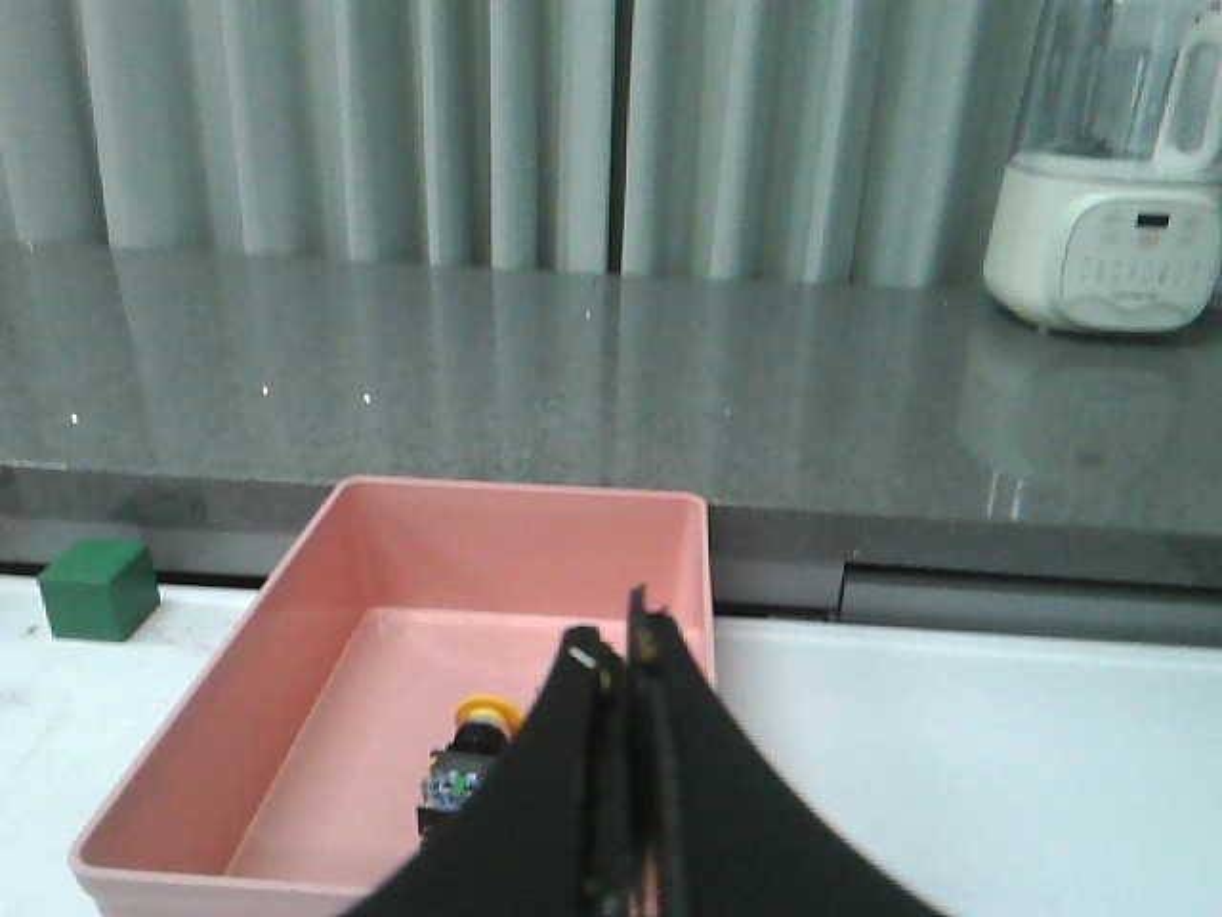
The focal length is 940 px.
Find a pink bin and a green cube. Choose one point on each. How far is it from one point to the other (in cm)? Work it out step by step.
Pink bin: pixel (426, 593), depth: about 64.1 cm
Green cube: pixel (100, 587), depth: about 59.6 cm
Offset across the image: about 19.6 cm
Depth offset = 64.1 - 59.6 = 4.5 cm
Straight-line distance = sqrt(offset across the image^2 + depth offset^2) = sqrt(19.6^2 + 4.5^2) = 20.1 cm
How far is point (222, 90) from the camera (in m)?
1.163
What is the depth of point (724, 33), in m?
1.097
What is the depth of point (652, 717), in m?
0.090
